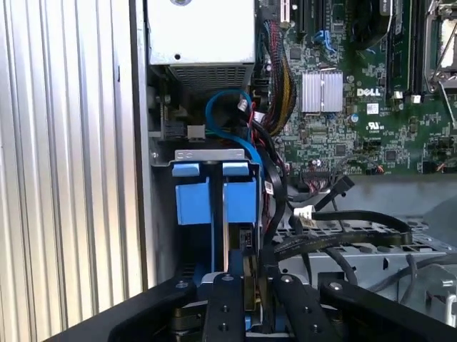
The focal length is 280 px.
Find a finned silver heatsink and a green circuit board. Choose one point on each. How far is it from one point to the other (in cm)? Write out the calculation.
Finned silver heatsink: pixel (321, 85), depth ≈ 30.2 cm
Green circuit board: pixel (410, 135), depth ≈ 31.4 cm
Gap across the image ≈ 11.6 cm
Depth gap = 31.4 − 30.2 = 1.2 cm
Total distance = √(gap across the image² + depth gap²) = √(11.6² + 1.2²) = 11.7 cm
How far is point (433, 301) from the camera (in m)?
0.20
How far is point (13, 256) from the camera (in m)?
0.34
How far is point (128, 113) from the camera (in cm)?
32.7
